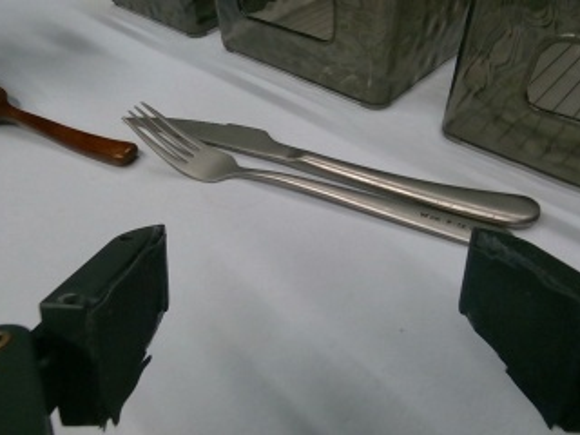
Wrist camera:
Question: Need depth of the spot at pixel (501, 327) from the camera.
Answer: 84 mm

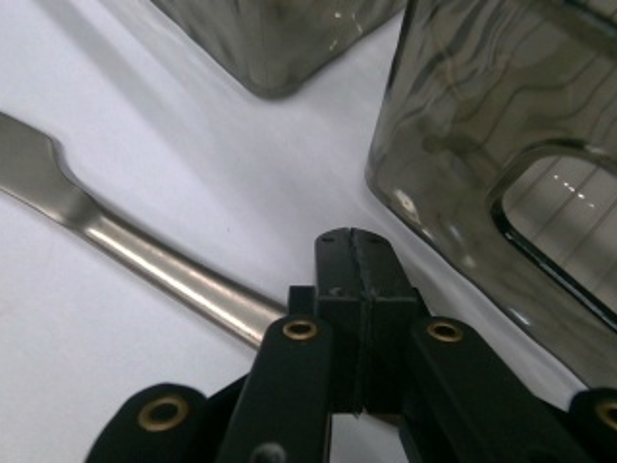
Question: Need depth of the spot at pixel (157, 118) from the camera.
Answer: 132 mm

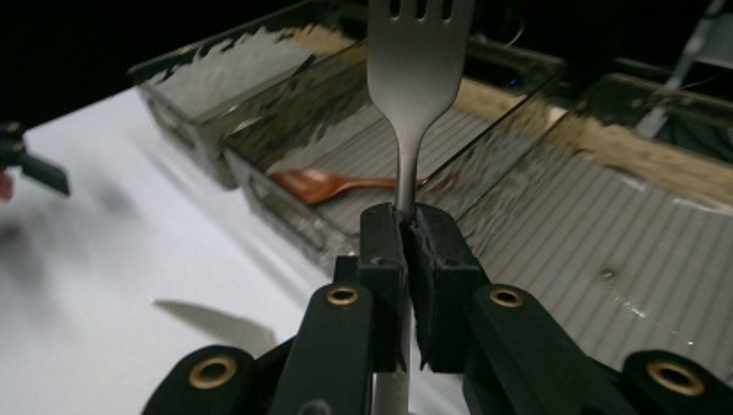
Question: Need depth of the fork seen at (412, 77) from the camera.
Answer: 84 mm

